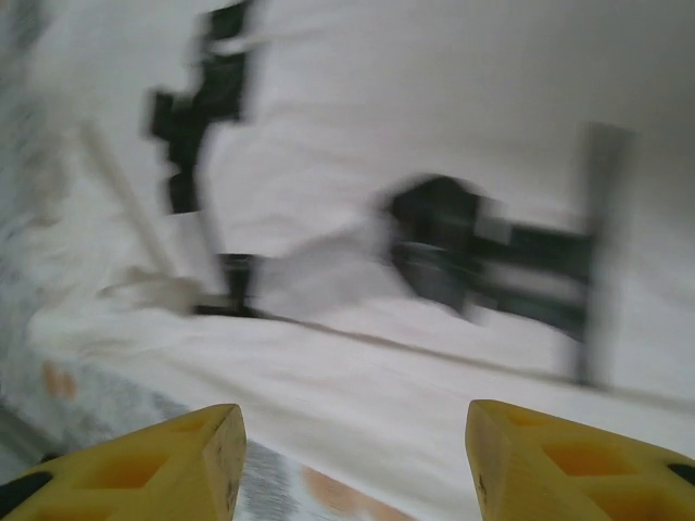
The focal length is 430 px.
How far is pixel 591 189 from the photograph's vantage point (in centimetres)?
15.9

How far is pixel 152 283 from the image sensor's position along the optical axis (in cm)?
32.0

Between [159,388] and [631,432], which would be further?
[159,388]

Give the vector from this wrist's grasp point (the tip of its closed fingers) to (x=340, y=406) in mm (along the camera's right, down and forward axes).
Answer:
(-7, 45, 139)

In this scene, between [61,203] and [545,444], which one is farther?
[61,203]

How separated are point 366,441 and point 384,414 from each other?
0.070 feet

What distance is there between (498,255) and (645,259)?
0.052 meters

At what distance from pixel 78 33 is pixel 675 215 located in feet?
1.422

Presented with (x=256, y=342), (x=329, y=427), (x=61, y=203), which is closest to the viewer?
(x=329, y=427)

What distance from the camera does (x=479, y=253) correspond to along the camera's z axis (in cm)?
18.4

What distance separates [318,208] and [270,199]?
0.115ft

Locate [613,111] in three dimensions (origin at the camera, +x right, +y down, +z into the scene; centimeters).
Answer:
(9.6, -5.4, 15.3)

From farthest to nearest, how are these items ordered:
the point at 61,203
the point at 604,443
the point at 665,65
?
the point at 61,203
the point at 665,65
the point at 604,443

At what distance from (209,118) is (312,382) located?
0.580ft

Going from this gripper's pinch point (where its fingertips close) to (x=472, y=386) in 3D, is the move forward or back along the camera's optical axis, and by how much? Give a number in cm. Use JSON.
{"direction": "forward", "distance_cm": 9.7}

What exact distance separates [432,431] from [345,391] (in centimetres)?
5.1

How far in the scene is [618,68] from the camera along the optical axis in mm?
151

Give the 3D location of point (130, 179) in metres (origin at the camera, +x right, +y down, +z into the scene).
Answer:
(-0.169, -0.062, 0.324)

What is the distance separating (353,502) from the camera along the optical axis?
0.764 feet

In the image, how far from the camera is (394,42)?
197 mm

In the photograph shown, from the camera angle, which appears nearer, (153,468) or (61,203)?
(153,468)

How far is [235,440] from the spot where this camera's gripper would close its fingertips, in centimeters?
2.6

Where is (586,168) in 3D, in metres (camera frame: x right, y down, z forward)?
(0.089, -0.035, 0.159)

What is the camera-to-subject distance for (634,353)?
0.156 metres

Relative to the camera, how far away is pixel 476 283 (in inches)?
7.31

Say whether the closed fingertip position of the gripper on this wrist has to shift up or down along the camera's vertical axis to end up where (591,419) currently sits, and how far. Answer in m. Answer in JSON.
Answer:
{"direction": "down", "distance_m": 0.027}

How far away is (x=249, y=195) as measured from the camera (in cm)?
25.7
